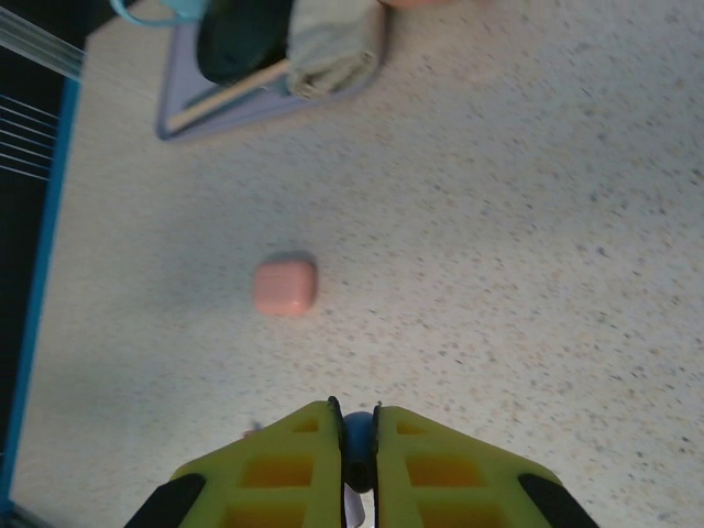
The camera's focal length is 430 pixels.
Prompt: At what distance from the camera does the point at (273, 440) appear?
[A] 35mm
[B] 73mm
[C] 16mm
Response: B

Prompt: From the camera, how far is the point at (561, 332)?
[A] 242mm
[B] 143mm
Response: A

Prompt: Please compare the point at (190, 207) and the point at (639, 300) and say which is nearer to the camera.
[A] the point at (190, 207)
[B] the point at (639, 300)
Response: B

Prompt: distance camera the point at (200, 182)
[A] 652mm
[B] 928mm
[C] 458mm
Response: C

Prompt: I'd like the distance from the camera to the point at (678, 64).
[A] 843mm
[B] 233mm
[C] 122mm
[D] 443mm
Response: B

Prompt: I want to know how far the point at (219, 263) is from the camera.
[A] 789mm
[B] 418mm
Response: B

